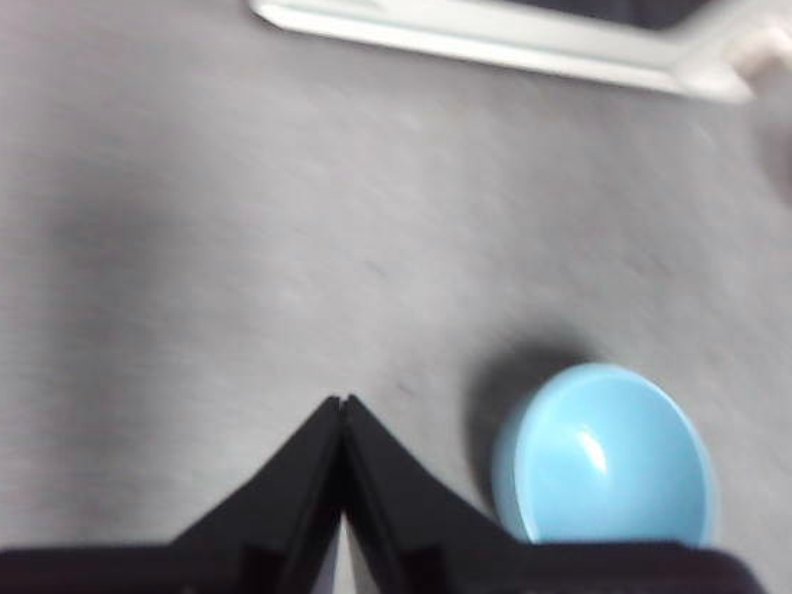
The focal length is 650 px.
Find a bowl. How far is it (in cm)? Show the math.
Position in the image: (605, 462)
Opposite edges: (494, 452), (707, 454)
Apparent size = sqrt((707 - 494)**2 + (454 - 452)**2) = 213 px
Physical size ~ 11.6 cm
Distance from the camera = focal length * physical size / apparent size = 650 * 11.6 / 213 = 35.4 cm
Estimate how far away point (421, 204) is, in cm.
39.9
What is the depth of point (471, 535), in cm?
8.0
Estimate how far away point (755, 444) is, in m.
0.44
